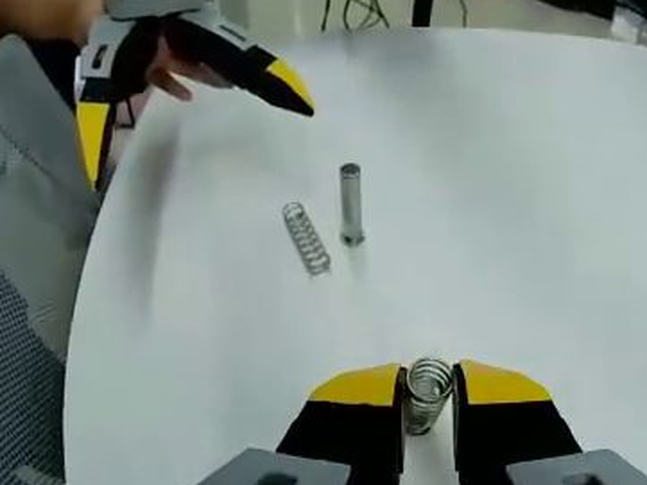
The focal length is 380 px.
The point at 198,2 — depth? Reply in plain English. The distance from the camera to the point at 198,2 is 22.1 centimeters.
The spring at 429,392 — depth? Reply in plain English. The distance from the camera to the spring at 429,392 is 11.6 centimeters.
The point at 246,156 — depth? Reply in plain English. The distance from the camera to the point at 246,156 is 31.5 centimeters.
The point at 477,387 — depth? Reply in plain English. The distance from the camera to the point at 477,387 is 8.8 centimeters.
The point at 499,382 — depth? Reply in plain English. The distance from the camera to the point at 499,382 is 8.8 centimeters.
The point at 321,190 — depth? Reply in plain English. The distance from the camera to the point at 321,190 is 27.9 centimeters.
